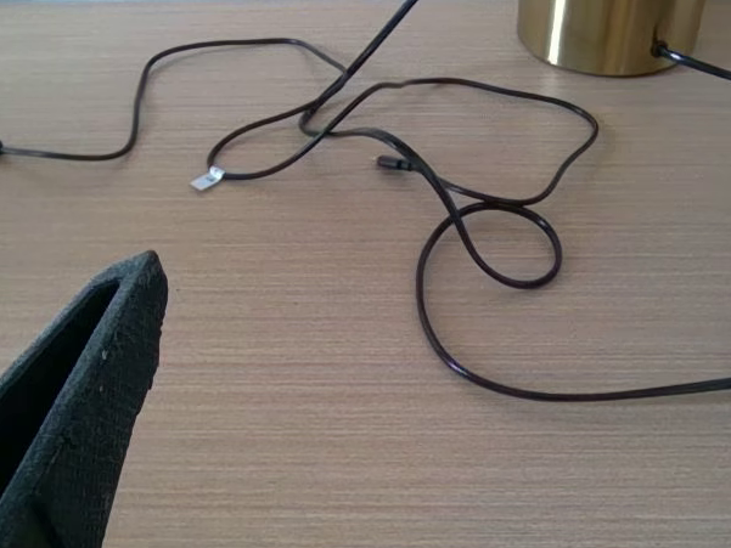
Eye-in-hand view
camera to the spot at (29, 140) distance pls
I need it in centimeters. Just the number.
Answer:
46.3
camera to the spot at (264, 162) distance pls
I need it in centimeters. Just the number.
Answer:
43.7
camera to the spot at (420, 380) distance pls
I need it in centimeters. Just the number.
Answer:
32.6
